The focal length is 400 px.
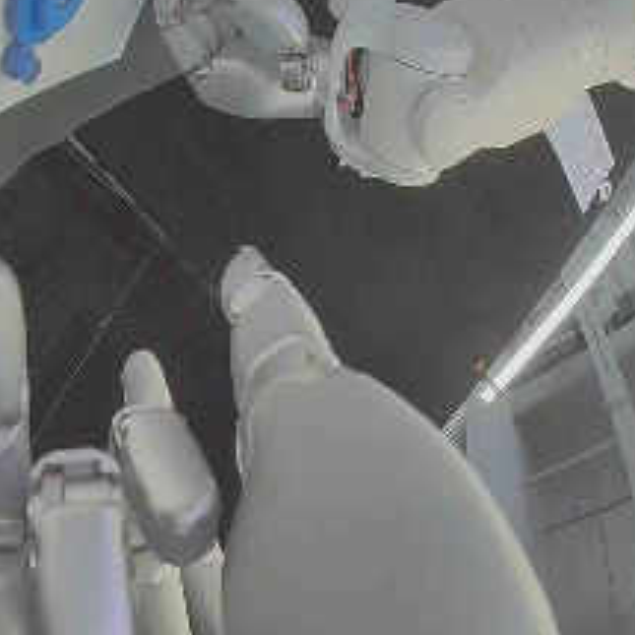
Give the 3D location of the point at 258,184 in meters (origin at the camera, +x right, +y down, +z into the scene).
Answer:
(-0.142, -0.270, 0.988)

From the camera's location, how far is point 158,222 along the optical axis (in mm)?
960

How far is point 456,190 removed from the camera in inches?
42.12

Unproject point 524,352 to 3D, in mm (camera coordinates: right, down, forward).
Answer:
(1349, 136, 2438)

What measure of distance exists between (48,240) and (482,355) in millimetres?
1198

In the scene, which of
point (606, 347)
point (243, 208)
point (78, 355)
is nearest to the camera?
point (78, 355)

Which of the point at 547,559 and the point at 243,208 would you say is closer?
the point at 243,208

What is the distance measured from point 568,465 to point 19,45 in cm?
326.8

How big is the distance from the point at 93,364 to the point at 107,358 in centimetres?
3.5

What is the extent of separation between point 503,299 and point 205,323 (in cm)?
87.1

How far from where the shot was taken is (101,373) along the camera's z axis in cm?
72.2

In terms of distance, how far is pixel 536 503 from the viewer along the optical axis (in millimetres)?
2541

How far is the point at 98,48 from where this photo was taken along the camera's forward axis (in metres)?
0.293

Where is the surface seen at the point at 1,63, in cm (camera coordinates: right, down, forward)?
(-18.4, -13.8, 18.3)

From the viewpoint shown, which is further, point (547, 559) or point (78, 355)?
point (547, 559)

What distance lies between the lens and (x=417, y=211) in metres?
1.070

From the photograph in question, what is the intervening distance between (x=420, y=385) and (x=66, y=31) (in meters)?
1.137

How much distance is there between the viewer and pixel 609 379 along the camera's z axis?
85.79 inches

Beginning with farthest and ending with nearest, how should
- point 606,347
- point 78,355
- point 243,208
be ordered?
point 606,347 > point 243,208 > point 78,355

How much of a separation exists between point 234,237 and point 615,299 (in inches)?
123.28

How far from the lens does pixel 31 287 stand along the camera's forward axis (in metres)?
0.650

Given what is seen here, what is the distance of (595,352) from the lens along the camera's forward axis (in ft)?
7.715

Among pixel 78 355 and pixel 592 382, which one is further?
pixel 592 382
